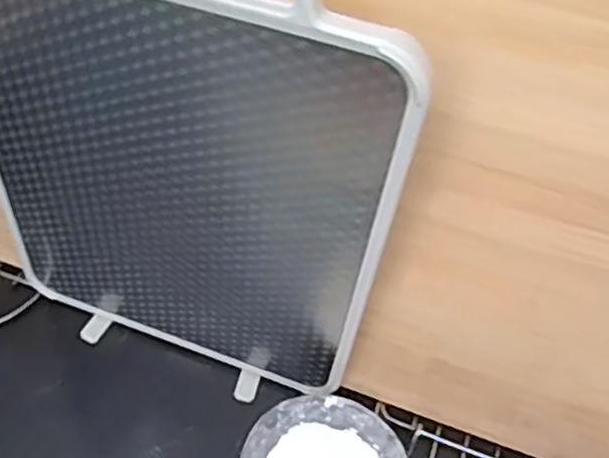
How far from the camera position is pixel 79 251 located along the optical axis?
0.577 metres

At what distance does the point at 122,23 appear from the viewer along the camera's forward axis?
1.228 ft

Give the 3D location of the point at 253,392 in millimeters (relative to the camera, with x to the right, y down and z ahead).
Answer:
(-43, 137, 607)

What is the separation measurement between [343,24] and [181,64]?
0.091 m

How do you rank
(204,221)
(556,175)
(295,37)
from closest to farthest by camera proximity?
(295,37) → (556,175) → (204,221)

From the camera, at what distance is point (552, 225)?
460mm

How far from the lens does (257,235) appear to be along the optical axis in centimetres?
47.4

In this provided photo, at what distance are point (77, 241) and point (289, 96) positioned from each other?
10.35 inches

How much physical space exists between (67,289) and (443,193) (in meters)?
0.338

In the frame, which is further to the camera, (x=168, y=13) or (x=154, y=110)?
(x=154, y=110)

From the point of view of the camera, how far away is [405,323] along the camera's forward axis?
0.543 meters

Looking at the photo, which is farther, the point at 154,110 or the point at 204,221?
the point at 204,221

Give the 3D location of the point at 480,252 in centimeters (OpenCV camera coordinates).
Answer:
(11.3, 1.6, 48.9)

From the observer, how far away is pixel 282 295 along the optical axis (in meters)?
0.518

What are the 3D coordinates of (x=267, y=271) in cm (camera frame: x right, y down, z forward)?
(-2.6, 2.9, 50.2)

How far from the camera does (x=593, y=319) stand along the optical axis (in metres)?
0.502

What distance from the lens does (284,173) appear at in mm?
421

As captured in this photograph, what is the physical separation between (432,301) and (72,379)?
305 millimetres

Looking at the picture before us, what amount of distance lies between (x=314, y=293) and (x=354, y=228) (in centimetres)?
8.2

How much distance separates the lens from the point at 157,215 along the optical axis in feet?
1.623

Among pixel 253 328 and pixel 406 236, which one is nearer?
pixel 406 236

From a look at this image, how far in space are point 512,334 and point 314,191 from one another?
197mm

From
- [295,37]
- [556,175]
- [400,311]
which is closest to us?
[295,37]
